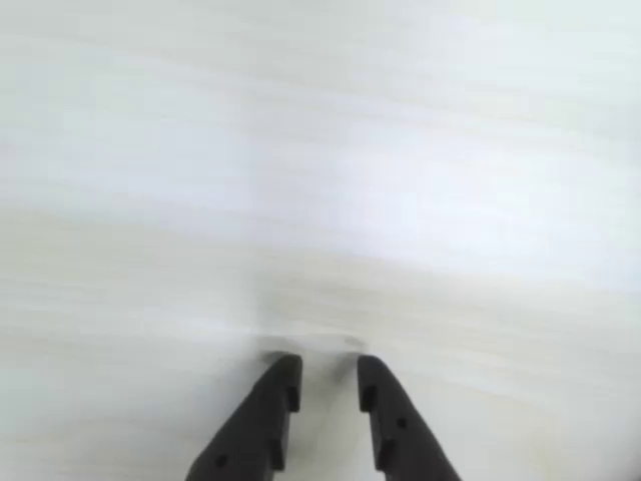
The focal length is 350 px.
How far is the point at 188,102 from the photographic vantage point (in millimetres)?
120

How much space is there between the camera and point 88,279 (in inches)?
4.70

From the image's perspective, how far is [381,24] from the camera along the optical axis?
0.397 ft

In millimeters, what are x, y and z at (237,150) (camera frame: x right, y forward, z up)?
(-19, 120, 39)

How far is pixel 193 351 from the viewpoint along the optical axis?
12.1cm

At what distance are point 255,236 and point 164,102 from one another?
55mm

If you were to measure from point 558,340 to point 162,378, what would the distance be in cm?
14.0

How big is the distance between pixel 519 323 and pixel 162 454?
13.3 cm

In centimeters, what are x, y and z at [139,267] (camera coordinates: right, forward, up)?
(-5.3, 12.0, -0.1)

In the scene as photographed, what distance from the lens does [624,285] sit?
0.124m

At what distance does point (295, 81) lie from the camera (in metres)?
0.120

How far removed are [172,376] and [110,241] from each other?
0.168ft

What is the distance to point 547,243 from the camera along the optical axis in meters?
0.123

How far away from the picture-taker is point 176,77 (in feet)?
0.392

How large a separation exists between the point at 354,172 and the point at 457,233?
42 mm

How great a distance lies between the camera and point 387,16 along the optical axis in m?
0.121

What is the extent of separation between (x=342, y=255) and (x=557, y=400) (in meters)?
0.093

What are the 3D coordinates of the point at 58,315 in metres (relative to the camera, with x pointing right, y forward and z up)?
(-0.080, 0.119, -0.018)
